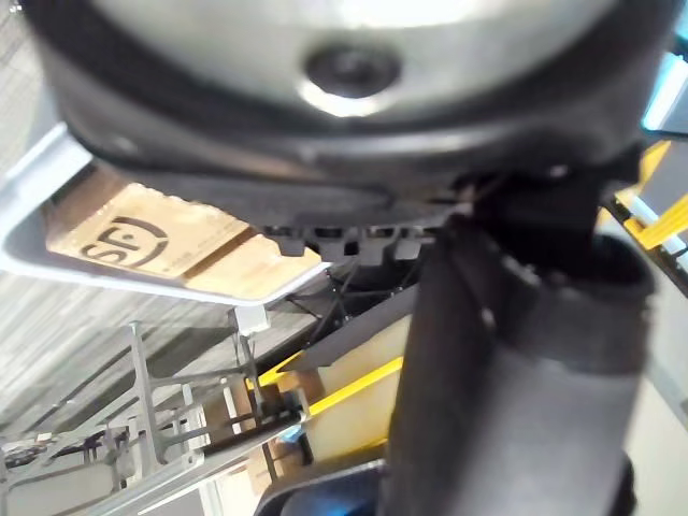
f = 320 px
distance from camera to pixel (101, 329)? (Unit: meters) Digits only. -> 1.471
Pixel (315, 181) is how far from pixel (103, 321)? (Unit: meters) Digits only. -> 1.815
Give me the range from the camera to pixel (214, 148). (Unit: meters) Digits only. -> 0.044
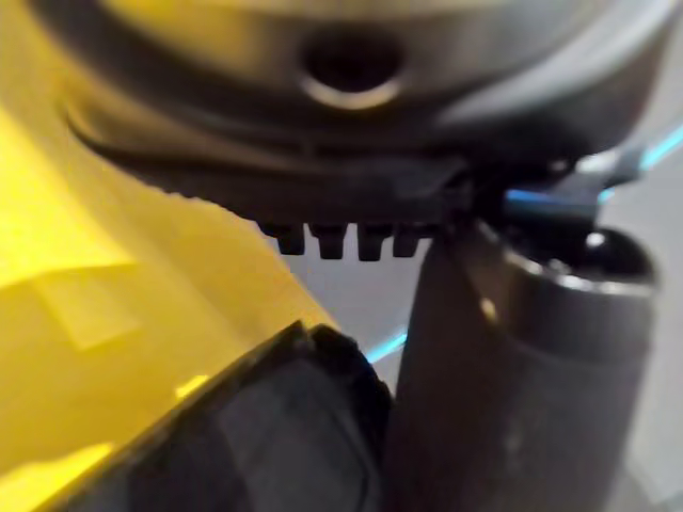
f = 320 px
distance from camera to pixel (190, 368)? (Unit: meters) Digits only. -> 0.171
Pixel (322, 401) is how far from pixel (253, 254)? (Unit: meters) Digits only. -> 0.196
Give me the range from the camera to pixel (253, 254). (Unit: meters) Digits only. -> 0.319
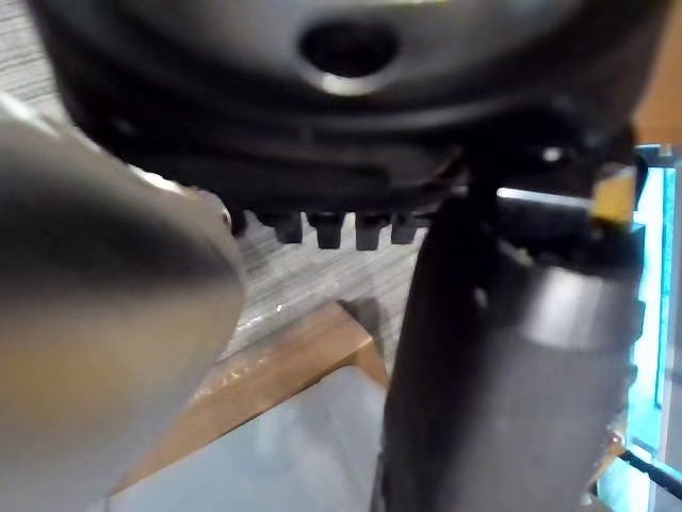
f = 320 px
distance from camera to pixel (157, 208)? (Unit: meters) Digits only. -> 0.082
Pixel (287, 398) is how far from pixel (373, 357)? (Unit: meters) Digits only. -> 0.168
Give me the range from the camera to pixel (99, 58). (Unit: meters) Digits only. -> 0.039
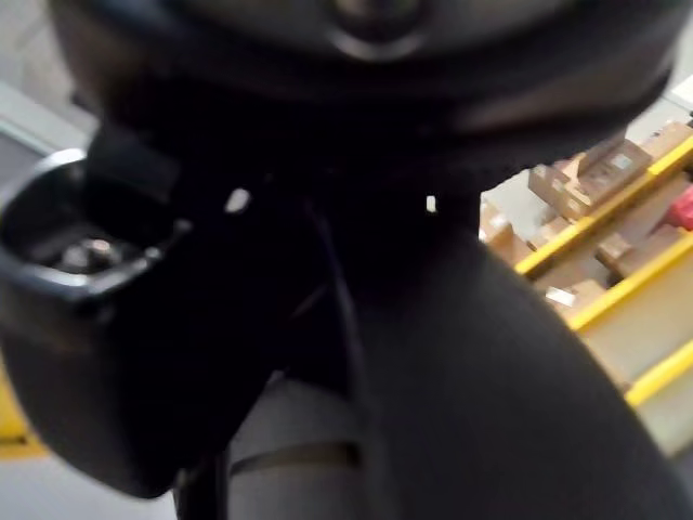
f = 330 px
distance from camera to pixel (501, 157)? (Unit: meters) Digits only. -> 0.061
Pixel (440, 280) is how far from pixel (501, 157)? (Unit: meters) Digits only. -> 0.026
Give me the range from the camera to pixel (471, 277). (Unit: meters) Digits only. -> 0.061
